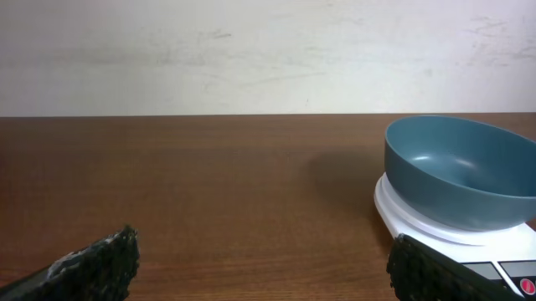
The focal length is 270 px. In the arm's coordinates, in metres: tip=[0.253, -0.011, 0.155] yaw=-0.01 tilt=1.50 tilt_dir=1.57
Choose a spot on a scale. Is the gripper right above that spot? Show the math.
Scale: pixel (496, 253)
Where the gripper would land: below the picture
Error right in the picture ≈ 0.227 m
Error up in the picture ≈ 0.117 m
Picture right, in the arm's axes = (cos(yaw), sin(yaw)) = (cos(-0.01), sin(-0.01)) = (1.000, -0.010)
Picture up, in the arm's axes = (-sin(yaw), cos(yaw)) = (0.010, 1.000)
Move = error right × picture right + error up × picture up = 0.227 × (1.000, -0.010) + 0.117 × (0.010, 1.000) = (0.228, 0.115) m
New position = tip + move = (0.253, -0.011) + (0.228, 0.115) = (0.481, 0.104) m
Length of the move = √(0.228² + 0.115²) = 0.255 m
Lined up (within 0.02 m)? 0.255 ≥ 0.02, so no
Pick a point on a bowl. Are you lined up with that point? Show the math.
Bowl: pixel (461, 162)
Where the gripper would land: below the picture
Error right in the picture ≈ 0.254 m
Error up in the picture ≈ 0.238 m
Picture right, in the arm's axes = (cos(yaw), sin(yaw)) = (cos(-0.01), sin(-0.01)) = (1.000, -0.010)
Picture up, in the arm's axes = (-sin(yaw), cos(yaw)) = (0.010, 1.000)
Move = error right × picture right + error up × picture up = 0.254 × (1.000, -0.010) + 0.238 × (0.010, 1.000) = (0.256, 0.235) m
New position = tip + move = (0.253, -0.011) + (0.256, 0.235) = (0.509, 0.224) m
Length of the move = √(0.256² + 0.235²) = 0.348 m
Lined up (within 0.02 m)? 0.348 ≥ 0.02, so no
